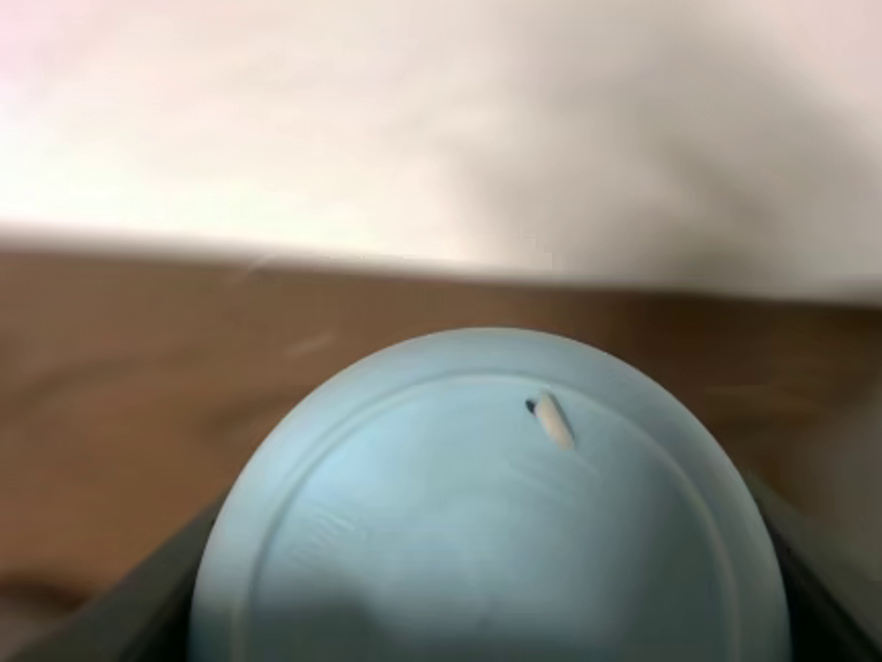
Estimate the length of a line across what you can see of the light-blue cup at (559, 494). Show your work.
Physical size ≈ 5.6 cm
Edges: (229, 494), (748, 494)
Size in pixels = 748 − 229 = 519 px
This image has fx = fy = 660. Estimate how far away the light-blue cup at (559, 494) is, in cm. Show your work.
Distance = focal length × physical size ÷ size in pixels = 660 × 5.6 ÷ 519 = 7.1 cm
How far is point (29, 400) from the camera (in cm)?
36.0
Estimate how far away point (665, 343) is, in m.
0.355
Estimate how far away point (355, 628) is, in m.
0.064
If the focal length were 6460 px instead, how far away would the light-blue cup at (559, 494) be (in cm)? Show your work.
Distance = focal length × physical size ÷ size in pixels = 6460 × 5.6 ÷ 519 = 69.7 cm
